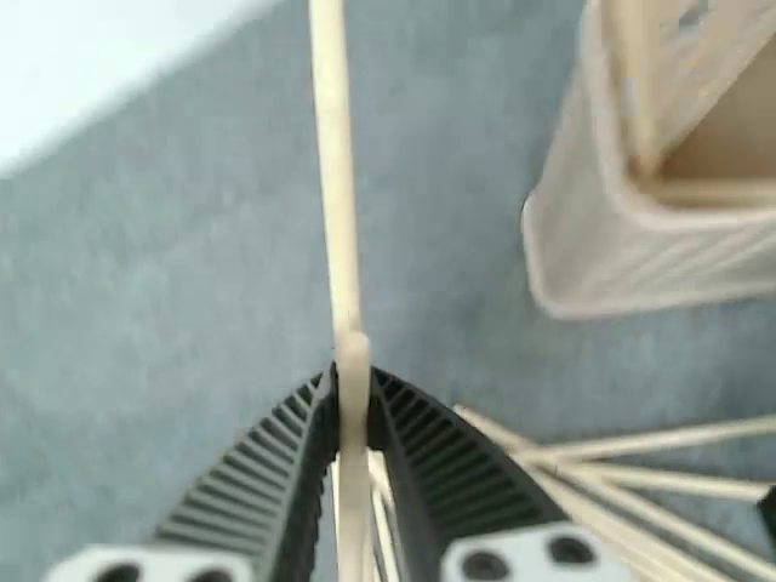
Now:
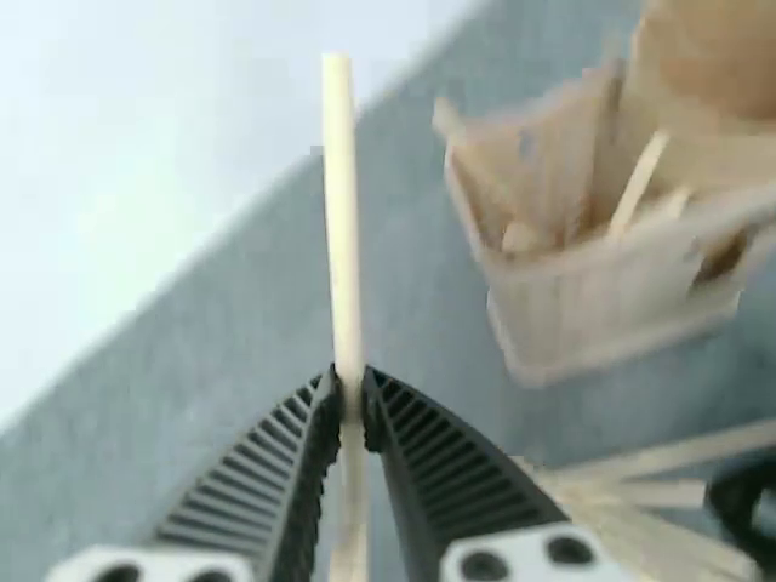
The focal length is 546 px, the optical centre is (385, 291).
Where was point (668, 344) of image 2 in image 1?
[714, 310]
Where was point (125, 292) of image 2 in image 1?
[63, 118]
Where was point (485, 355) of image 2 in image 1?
[502, 283]
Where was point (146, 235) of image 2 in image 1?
[96, 47]
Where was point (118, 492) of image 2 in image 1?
[41, 361]
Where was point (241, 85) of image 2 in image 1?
out of view
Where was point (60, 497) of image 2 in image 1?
out of view
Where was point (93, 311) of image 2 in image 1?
[21, 134]
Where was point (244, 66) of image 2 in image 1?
out of view
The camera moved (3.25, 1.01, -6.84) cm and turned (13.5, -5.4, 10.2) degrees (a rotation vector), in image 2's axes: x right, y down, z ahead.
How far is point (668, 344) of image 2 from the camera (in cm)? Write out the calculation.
In image 1: (714, 310)
Lens distortion: small
Corrected for the turn = (714, 310) rotated by (-13.5, 5.4, -10.2) degrees = (808, 377)
Disparity in x = 808 - 668 = 140 px
Pixels from centre = 808 - 385 = 423 px
Depth = (focal length * move right - pixels from centre * move ahead) / disparity = (546 * 3.25 - 423 * (-6.84)) / 140 = (1774.5 - (-2893.32)) / 140 = 4667.82 / 140 = 33.3 cm
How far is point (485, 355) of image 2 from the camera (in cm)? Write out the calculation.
In image 1: (502, 283)
Lens distortion: small
Corrected for the turn = (502, 283) rotated by (-13.5, 5.4, -10.2) degrees = (568, 388)
Disparity in x = 568 - 485 = 83 px
Pixels from centre = 568 - 385 = 183 px
Depth = (focal length * move right - pixels from centre * move ahead) / disparity = (546 * 3.25 - 183 * (-6.84)) / 83 = (1774.5 - (-1251.72)) / 83 = 3026.22 / 83 = 36.5 cm
